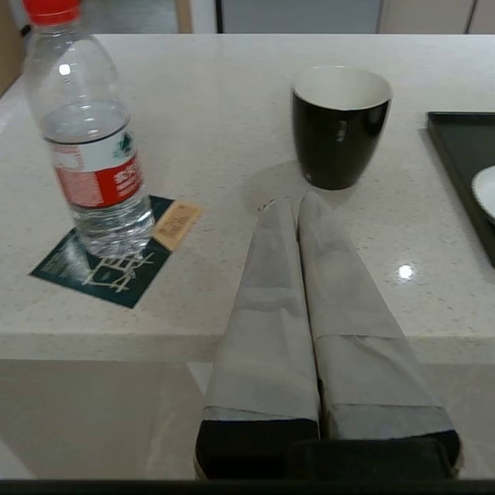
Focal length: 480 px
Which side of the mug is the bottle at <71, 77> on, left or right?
left
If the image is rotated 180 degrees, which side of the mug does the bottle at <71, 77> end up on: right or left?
right
